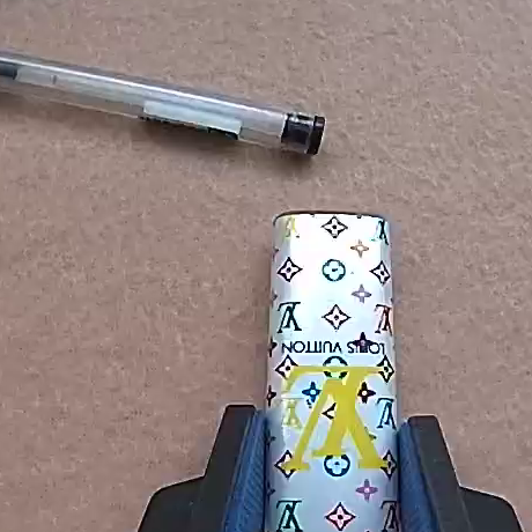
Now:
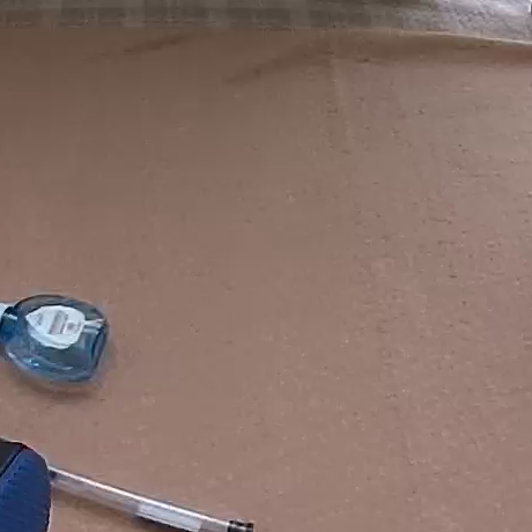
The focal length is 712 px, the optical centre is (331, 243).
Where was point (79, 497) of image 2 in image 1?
[50, 105]
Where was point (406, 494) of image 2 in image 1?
out of view
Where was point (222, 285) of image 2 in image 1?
out of view
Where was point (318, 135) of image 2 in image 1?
out of view
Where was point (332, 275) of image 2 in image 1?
out of view
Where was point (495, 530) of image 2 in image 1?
out of view
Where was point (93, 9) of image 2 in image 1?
out of view
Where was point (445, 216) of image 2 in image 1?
out of view
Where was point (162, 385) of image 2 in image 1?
out of view
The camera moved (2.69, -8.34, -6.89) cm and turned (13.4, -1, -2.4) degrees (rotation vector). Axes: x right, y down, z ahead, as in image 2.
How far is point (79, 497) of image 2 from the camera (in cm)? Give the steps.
In image 1: (50, 105)
Lens distortion: too large to triangulate
Depth ≈ 21.8 cm
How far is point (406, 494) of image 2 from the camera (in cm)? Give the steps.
In image 1: out of view, so can't triangulate
Depth ≈ 24.2 cm
